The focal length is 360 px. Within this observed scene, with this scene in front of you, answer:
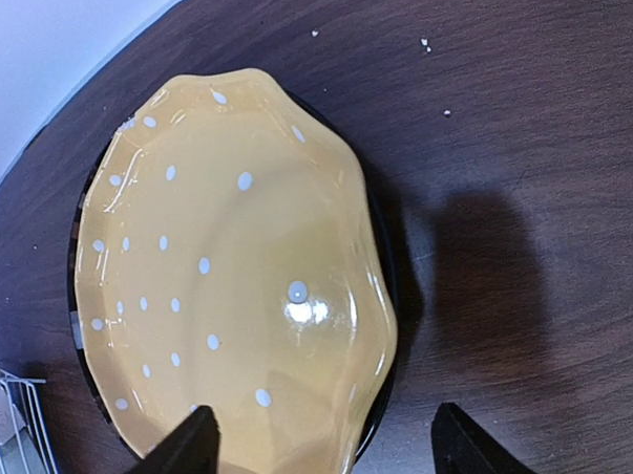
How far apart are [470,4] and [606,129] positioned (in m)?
0.083

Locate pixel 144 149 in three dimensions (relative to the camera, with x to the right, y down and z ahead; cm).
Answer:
(-9.2, -4.7, 17.1)

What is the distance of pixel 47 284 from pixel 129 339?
0.578 ft

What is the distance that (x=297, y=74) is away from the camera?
0.167 metres

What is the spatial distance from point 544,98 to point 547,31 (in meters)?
0.035

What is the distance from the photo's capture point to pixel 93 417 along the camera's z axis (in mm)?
235

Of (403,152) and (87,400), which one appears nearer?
(403,152)

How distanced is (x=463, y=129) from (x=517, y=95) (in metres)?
0.028

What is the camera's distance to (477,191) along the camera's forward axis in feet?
0.424

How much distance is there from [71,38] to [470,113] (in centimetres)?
33.6

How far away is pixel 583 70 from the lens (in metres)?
0.110

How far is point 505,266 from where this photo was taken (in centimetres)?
12.3

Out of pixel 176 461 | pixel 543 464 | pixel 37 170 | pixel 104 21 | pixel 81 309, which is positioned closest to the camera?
pixel 176 461

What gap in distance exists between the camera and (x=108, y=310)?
0.630 feet

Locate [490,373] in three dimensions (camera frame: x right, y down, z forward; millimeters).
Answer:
(69, 54, 122)

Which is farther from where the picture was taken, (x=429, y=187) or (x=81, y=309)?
(x=81, y=309)

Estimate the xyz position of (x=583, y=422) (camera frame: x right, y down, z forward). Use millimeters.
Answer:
(108, 75, 102)

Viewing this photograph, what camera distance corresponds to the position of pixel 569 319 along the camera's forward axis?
11.0 cm

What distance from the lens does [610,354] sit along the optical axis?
10.1 cm

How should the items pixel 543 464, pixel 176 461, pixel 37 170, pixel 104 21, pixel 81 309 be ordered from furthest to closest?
pixel 37 170 → pixel 104 21 → pixel 81 309 → pixel 543 464 → pixel 176 461

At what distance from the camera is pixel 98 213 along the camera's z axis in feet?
0.618

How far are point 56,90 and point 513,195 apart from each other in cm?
42.4

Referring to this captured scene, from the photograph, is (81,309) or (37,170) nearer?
(81,309)
